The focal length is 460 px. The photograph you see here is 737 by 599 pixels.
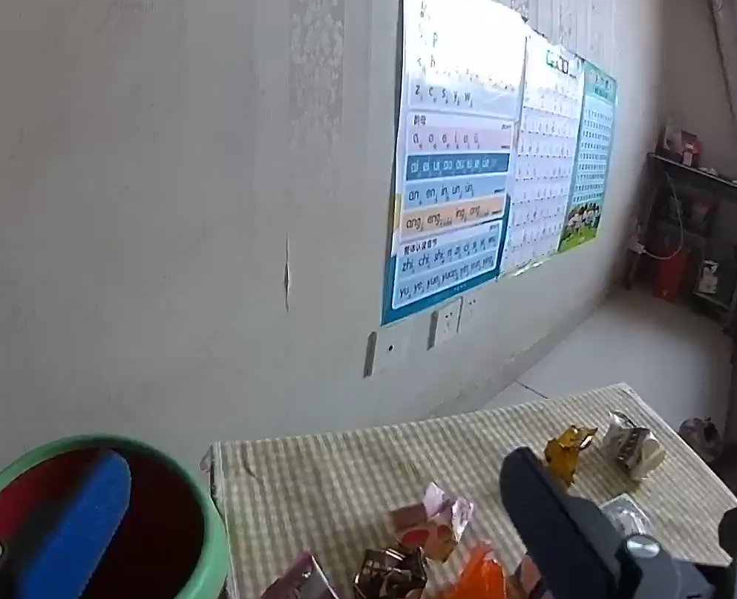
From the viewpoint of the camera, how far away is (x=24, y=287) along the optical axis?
348 millimetres

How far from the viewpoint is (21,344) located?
360 mm

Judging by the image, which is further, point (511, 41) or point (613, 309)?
point (613, 309)

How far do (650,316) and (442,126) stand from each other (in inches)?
69.07

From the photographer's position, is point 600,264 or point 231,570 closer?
point 231,570

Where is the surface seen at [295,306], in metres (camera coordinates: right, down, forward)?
(-0.099, 0.010, 0.621)

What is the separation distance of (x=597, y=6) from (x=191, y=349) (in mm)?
1416

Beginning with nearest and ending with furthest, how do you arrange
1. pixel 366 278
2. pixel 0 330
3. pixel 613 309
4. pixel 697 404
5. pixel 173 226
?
1. pixel 0 330
2. pixel 173 226
3. pixel 366 278
4. pixel 697 404
5. pixel 613 309

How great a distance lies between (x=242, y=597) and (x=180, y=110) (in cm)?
44.2

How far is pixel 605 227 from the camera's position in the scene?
163.3cm

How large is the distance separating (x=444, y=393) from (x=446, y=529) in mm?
752

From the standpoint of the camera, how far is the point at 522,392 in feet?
4.30

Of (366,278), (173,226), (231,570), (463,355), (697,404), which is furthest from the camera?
(697,404)

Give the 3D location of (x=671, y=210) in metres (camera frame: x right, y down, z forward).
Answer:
(1.630, -0.491, 2.024)

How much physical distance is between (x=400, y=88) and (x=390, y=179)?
5.43 inches

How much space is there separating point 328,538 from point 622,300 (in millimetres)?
2160

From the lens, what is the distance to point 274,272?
57.2 cm

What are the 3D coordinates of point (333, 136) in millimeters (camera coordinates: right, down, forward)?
(-41, -210, 564)

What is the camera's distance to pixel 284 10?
442mm

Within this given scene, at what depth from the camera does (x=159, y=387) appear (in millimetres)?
502

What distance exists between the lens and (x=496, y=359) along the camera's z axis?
1204 mm

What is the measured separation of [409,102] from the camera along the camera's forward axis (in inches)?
25.05
